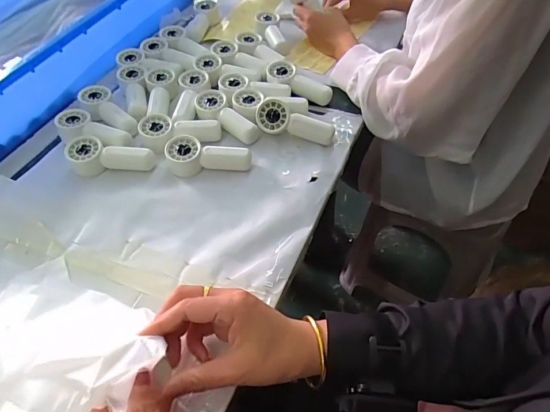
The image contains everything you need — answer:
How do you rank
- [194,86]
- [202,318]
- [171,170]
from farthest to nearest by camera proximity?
[194,86], [171,170], [202,318]

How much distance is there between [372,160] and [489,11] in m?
0.369

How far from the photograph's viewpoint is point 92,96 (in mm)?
586

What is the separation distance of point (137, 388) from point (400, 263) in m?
1.097

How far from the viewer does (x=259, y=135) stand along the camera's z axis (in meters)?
0.554

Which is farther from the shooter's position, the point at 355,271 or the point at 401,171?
the point at 355,271

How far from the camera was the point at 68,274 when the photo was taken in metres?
0.426

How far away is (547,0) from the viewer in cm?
40.8

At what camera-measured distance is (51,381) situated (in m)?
0.309

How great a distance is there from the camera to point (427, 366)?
0.342 m

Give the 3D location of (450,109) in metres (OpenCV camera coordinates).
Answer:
(0.225, -0.125, 0.500)

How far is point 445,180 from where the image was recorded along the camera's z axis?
64.0 cm

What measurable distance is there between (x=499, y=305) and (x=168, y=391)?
11.99 inches

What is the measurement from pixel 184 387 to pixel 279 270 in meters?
0.157

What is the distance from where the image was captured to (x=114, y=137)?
1.751ft

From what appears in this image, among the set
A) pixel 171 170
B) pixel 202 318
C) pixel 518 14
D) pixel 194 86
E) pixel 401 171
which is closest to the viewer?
pixel 202 318

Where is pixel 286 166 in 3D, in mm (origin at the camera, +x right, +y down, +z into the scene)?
(16, -53, 517)

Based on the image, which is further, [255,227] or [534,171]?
[534,171]

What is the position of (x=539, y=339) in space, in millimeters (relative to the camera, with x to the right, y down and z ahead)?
(221, 112, 325)

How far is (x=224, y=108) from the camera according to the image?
0.565 m

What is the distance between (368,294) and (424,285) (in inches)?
6.59

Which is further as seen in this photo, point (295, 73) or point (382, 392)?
point (295, 73)

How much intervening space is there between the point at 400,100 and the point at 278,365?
14.46 inches
